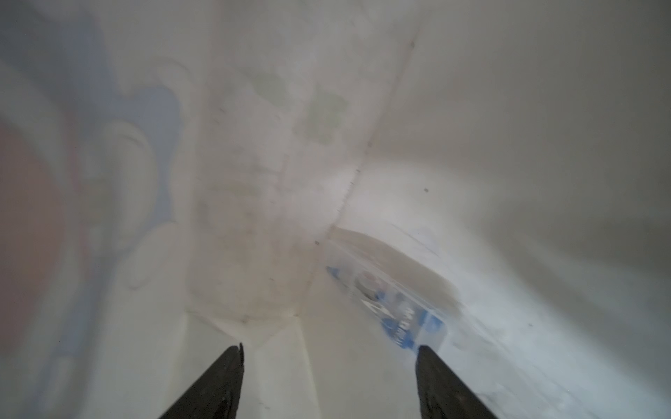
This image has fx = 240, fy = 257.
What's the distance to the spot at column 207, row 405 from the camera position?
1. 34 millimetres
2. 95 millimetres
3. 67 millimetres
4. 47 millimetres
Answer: 3
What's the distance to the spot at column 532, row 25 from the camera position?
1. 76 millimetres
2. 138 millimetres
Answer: 2
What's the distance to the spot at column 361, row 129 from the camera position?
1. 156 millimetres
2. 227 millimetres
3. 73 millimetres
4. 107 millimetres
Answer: 2
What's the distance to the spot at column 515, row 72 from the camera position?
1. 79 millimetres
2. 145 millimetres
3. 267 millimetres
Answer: 2
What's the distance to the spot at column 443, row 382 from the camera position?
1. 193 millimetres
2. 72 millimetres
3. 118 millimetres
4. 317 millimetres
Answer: 2
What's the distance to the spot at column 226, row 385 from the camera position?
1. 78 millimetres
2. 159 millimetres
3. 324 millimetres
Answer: 1
